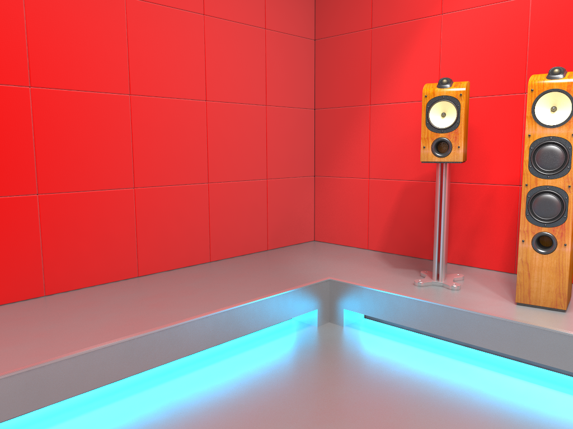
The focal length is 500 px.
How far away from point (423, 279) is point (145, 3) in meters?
2.09

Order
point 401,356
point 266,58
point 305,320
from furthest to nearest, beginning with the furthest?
point 266,58 → point 305,320 → point 401,356

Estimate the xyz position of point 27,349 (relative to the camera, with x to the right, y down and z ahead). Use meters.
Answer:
(-0.93, 0.49, 1.78)

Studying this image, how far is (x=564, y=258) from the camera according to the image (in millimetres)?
2125

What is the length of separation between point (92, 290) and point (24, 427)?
34.1 inches

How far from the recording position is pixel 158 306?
7.43ft

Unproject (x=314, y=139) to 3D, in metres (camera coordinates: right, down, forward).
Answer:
(0.21, -0.57, 3.75)

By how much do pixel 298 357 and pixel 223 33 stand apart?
6.50ft

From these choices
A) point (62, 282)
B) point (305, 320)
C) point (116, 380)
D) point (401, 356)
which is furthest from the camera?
point (305, 320)

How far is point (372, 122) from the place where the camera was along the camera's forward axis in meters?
3.37

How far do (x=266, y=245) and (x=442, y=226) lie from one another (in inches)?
52.6

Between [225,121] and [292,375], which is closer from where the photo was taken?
[292,375]

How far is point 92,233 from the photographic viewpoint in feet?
8.43

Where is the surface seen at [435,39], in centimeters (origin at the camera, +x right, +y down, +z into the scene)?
(90, -106, 300)

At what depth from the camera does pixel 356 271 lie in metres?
2.89

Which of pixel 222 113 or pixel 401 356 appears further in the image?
pixel 222 113

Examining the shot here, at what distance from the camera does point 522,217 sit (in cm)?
220

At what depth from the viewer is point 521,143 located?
8.89 feet

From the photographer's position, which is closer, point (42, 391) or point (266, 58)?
point (42, 391)

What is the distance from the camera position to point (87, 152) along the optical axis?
98.9 inches

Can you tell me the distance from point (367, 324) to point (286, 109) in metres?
1.62

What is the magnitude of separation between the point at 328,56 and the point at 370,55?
1.22ft

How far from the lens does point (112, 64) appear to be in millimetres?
2565
